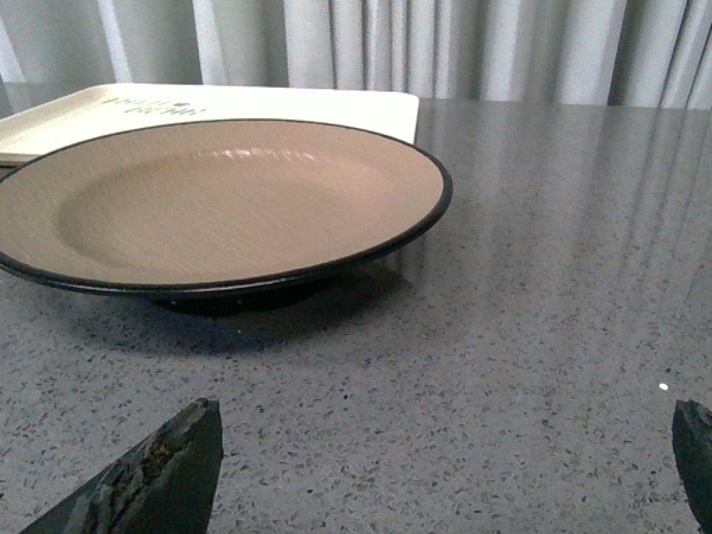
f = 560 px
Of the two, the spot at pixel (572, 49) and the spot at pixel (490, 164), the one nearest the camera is the spot at pixel (490, 164).
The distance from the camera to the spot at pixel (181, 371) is 22.4 cm.
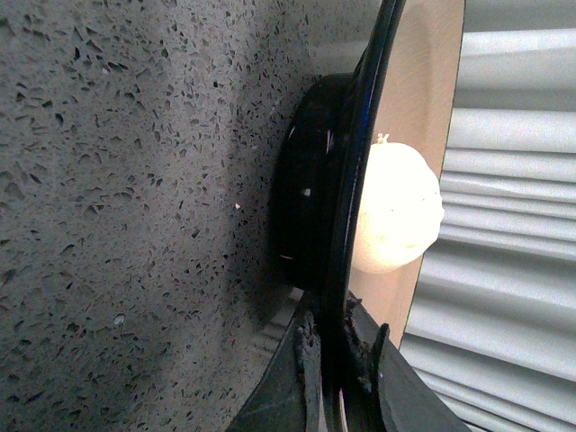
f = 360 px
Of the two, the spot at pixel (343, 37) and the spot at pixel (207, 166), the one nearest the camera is the spot at pixel (207, 166).
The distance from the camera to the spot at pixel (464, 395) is 61.5 cm.
